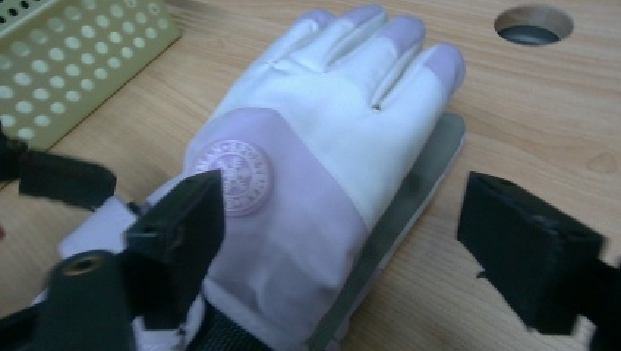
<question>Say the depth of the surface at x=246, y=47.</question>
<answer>approx. 292 mm</answer>
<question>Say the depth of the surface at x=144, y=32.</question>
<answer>approx. 291 mm</answer>
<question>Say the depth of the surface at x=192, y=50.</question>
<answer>approx. 307 mm</answer>
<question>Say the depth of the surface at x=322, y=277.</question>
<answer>approx. 105 mm</answer>
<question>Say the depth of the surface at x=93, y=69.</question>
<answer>approx. 268 mm</answer>
